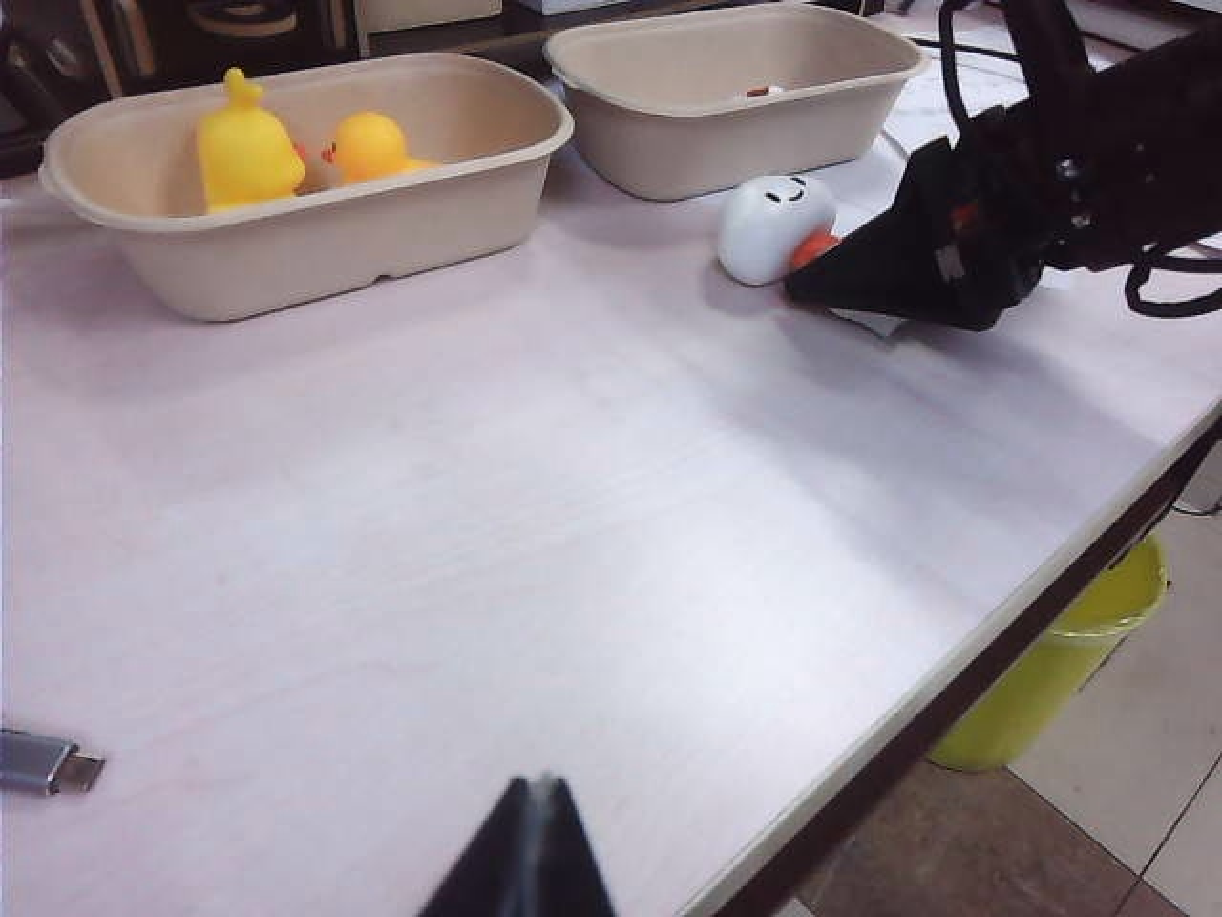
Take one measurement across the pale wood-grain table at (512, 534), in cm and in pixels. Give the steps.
True size: about 31.9 cm
Edges: (14, 534), (1096, 534)
Apparent size = 1096 - 14 = 1082 px
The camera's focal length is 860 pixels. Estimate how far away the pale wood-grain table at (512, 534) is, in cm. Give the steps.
Distance from the camera = focal length * true size / apparent size = 860 * 31.9 / 1082 = 25.4 cm
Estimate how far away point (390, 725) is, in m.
0.205
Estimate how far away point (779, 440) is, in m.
0.288
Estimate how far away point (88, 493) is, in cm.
25.1
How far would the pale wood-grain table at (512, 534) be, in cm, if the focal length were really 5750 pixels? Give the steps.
Distance from the camera = focal length * true size / apparent size = 5750 * 31.9 / 1082 = 169.5 cm
